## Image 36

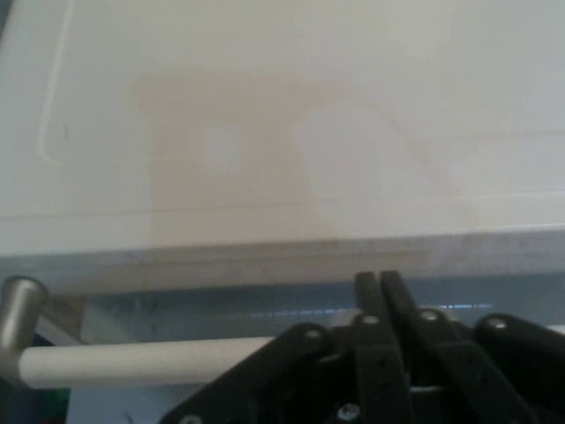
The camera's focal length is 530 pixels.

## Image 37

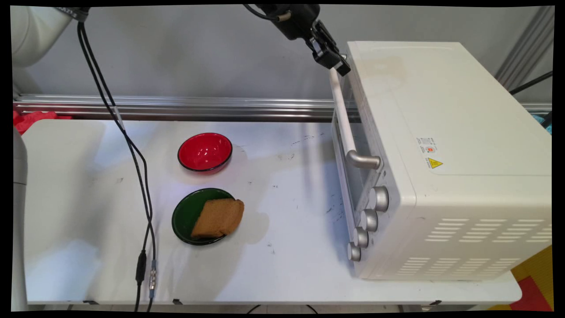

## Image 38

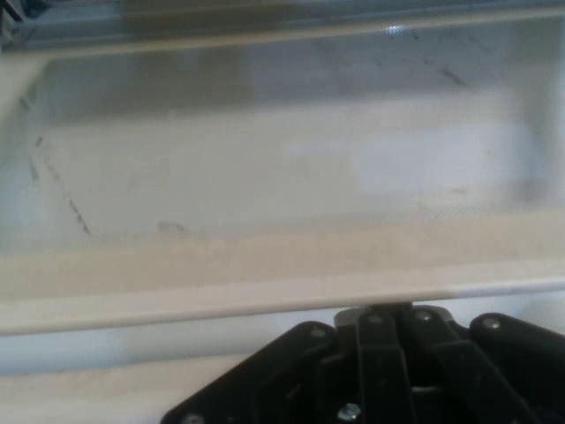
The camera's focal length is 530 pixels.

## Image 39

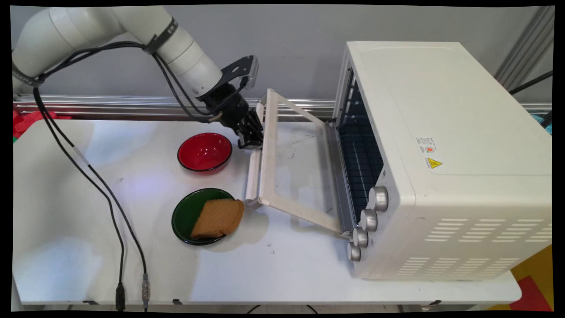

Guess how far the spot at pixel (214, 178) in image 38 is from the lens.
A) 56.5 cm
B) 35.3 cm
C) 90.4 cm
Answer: B) 35.3 cm
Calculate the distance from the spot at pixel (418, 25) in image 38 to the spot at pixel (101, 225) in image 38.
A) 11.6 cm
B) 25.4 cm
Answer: B) 25.4 cm
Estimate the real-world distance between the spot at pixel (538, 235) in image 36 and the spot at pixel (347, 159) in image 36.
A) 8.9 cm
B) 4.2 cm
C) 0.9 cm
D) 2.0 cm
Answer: A) 8.9 cm
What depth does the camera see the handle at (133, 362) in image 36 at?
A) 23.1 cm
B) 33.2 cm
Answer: A) 23.1 cm
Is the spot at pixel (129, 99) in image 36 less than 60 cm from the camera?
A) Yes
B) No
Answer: A) Yes
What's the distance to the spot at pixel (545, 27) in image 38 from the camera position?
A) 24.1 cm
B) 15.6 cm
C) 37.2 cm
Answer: C) 37.2 cm
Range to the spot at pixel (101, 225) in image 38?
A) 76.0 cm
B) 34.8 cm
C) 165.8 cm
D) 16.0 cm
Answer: B) 34.8 cm
